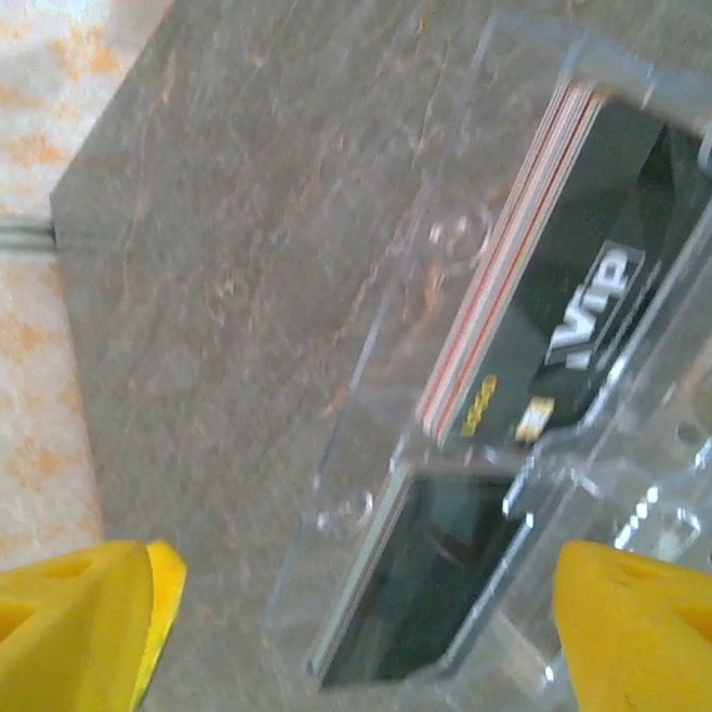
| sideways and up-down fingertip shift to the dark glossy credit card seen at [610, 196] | 5.5 cm to the right and 4.8 cm up. |
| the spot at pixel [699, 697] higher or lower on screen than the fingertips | Lower. |
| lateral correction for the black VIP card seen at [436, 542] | Right. |
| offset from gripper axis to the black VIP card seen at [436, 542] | 2.4 cm to the right and 4.8 cm down. |
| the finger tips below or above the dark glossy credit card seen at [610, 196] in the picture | Below. |
